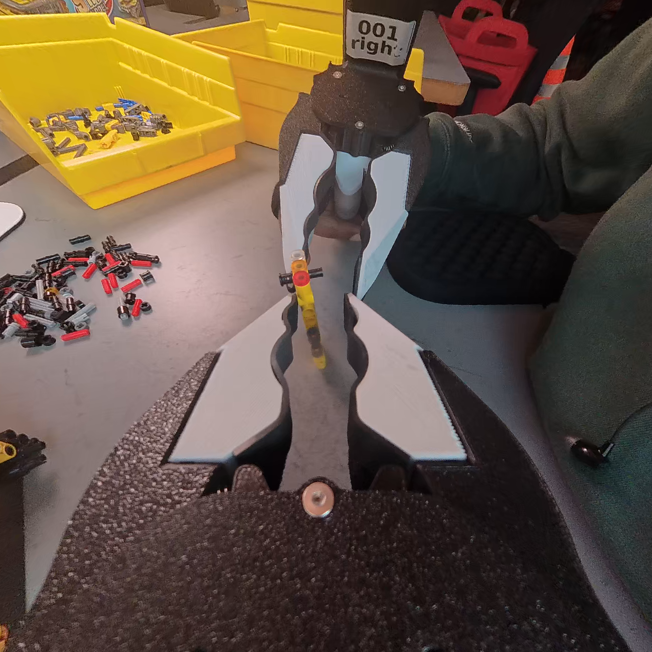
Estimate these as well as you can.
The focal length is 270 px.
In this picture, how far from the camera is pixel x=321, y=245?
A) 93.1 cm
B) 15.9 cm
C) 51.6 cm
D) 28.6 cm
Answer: D
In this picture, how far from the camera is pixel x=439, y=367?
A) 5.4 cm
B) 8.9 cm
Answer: B
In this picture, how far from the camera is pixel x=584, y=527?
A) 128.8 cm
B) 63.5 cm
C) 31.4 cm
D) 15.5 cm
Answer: D
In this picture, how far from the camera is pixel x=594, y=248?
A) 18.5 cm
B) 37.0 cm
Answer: A
